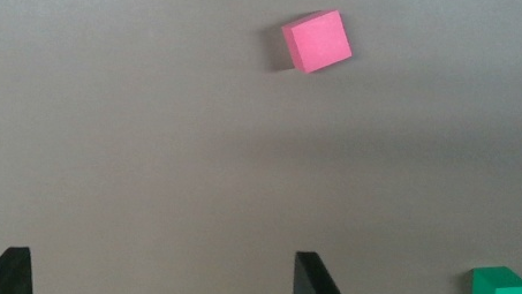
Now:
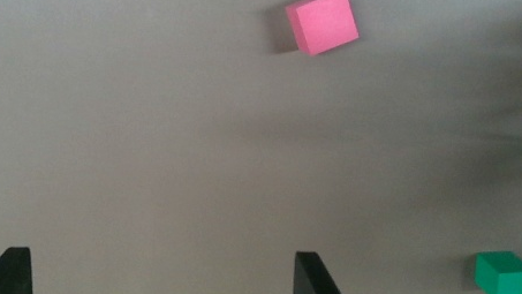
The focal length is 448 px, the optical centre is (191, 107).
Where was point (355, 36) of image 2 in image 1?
[348, 55]
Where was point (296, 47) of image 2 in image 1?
[292, 66]
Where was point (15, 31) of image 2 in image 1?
[21, 50]
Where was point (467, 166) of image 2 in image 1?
[461, 182]
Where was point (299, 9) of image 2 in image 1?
[294, 29]
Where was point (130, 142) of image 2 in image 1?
[131, 158]
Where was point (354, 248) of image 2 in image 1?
[352, 264]
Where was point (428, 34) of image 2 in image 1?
[419, 53]
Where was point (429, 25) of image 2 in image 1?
[420, 45]
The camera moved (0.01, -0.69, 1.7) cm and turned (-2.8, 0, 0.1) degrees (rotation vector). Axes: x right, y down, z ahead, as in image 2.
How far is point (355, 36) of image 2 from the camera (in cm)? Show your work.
Match in image 1: (348, 55)
Lens distortion: small
Corrected for the turn = (348, 55) rotated by (2.8, 0, -0.1) degrees = (349, 32)
Parallax in x = 349 - 355 = -6 px, too small to triangulate
Estimated depth ≈ 51.4 cm
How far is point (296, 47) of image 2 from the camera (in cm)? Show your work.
Match in image 1: (292, 66)
Lens distortion: small
Corrected for the turn = (292, 66) rotated by (2.8, 0, -0.1) degrees = (292, 44)
Parallax in x = 292 - 296 = -4 px, too small to triangulate
Estimated depth ≈ 57.9 cm
